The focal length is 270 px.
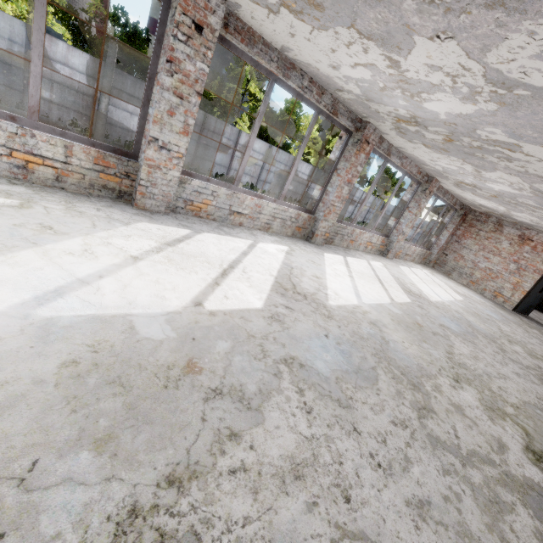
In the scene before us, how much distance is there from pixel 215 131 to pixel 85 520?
836 inches

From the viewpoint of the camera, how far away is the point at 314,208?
7.31 metres

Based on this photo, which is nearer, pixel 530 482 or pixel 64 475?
pixel 64 475

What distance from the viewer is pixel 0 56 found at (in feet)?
40.0

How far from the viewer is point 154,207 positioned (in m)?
4.66

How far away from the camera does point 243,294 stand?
11.0ft

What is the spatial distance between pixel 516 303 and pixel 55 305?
15208mm

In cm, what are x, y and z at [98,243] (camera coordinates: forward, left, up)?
(309, 196, 32)

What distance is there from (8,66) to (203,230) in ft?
51.8

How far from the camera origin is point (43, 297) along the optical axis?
207cm

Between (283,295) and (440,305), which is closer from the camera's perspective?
(283,295)

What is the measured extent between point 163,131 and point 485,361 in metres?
6.53

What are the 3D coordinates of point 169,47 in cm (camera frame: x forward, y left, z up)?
(366, 138, 303)

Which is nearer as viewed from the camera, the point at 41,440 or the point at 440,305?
the point at 41,440

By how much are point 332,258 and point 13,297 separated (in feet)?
19.9

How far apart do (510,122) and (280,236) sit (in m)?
4.50

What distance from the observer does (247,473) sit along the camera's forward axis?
1.53m

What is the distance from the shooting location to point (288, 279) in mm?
4414

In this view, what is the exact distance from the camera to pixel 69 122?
1457 centimetres

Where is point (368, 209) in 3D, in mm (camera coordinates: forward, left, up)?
(34000, -12166, 7809)

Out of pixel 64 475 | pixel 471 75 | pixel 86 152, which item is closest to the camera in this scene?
pixel 64 475

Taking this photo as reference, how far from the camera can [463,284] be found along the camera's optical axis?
12.8 metres

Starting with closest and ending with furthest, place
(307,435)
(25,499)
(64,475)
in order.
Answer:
(25,499)
(64,475)
(307,435)
